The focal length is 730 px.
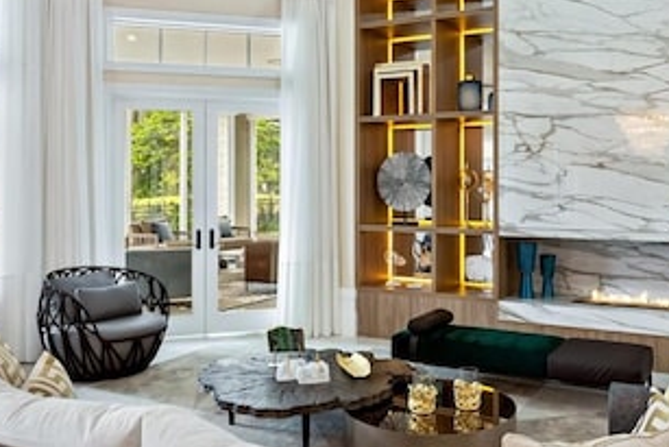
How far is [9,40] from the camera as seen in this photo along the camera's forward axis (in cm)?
560

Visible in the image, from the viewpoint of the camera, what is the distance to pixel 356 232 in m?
6.61

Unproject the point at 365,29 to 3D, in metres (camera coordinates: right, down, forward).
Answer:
(0.29, -1.78, 6.54)

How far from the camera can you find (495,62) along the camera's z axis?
5767 mm

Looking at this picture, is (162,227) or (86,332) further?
(162,227)

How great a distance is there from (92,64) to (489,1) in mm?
3407

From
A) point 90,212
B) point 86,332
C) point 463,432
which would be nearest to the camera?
point 463,432

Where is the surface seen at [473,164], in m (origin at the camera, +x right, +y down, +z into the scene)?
(1.26, -0.53, 6.40)

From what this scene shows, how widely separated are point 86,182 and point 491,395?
3.83m

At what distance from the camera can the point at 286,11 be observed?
6466 mm

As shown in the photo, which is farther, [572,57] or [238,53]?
[238,53]

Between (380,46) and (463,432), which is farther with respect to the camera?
(380,46)

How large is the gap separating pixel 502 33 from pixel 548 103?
0.69 meters

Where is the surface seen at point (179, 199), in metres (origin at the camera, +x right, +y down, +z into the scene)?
(-1.34, -0.22, 6.50)

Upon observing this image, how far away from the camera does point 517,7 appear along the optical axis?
5.59 metres

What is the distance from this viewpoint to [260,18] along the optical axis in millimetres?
6537

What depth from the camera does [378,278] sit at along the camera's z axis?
6.77 metres

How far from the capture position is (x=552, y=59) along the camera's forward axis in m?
5.48

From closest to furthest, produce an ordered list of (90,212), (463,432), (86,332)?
(463,432) < (86,332) < (90,212)

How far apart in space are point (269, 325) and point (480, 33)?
10.8ft

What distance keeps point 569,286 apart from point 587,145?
4.18 feet

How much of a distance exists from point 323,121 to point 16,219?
261 cm

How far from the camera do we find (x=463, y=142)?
6.43 metres
